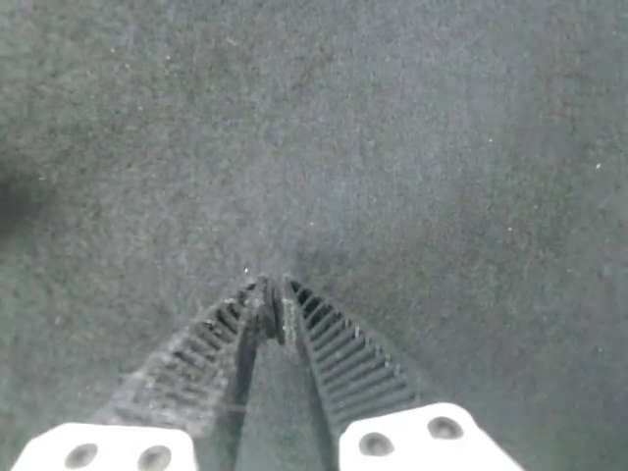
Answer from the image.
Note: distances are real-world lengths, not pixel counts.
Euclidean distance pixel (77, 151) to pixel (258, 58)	6.3 cm
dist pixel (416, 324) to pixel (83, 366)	10.3 cm
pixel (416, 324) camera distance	14.0 cm
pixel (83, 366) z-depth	13.7 cm
